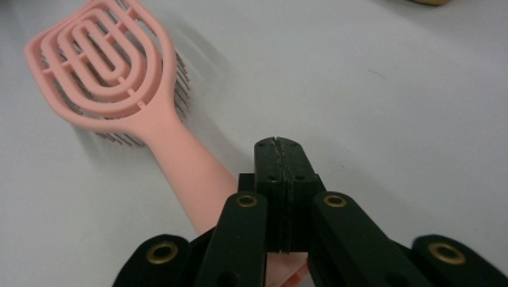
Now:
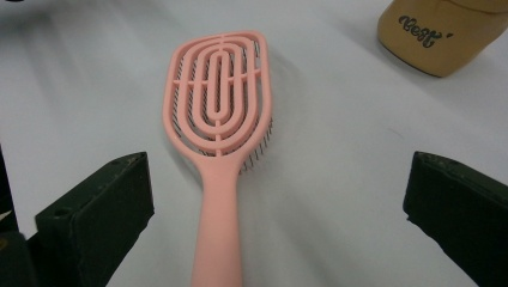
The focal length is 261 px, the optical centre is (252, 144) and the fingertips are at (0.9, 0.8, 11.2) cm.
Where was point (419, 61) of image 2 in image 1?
out of view
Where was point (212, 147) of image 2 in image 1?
[131, 103]
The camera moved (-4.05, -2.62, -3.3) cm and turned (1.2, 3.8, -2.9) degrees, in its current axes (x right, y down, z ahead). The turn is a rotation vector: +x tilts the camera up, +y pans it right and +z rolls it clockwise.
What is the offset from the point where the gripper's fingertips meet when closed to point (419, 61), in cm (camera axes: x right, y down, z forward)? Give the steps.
Same point in image 1: out of view, so can't triangulate
Depth ≈ 20.5 cm
Right of the camera ≈ 13.3 cm
Down from the camera ≈ -6.6 cm
From the fingertips = (right, down, depth) - fingertips = (13.3, -6.6, 20.5) - (0.9, 0.8, 11.2) = (12.4, -7.4, 9.3) cm
If I closed now, would that point be between the fingertips? no
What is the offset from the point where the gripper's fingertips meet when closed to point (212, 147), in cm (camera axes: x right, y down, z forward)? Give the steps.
Same point in image 1: (131, 103)
Lens distortion: small
With the camera's turn undone = (131, 103) rotated by (-1.2, -3.8, 2.9) degrees = (112, 101)
Disparity in x = 112 - 212 = -100 px
Pixels from centre = 112 - 252 = -140 px
Depth = (focal length × move right - pixels from centre × move ahead) / disparity = (261 × (-4.05) - (-140) × (-3.3)) / (-100) = (-1057.05 - 462) / (-100) = -1519.05 / (-100) = 15.2 cm
Right of the camera = (x - centre x) × depth / focal length = (212 - 252) × 15.2 / 261 = -2.3 cm
Down from the camera = (y - centre y) × depth / focal length = (147 - 144) × 15.2 / 261 = 0.2 cm
From the fingertips = (right, down, depth) - fingertips = (-2.3, 0.2, 15.2) - (0.9, 0.8, 11.2) = (-3.2, -0.6, 4.0) cm
If I closed now, would that point be between the fingertips? no
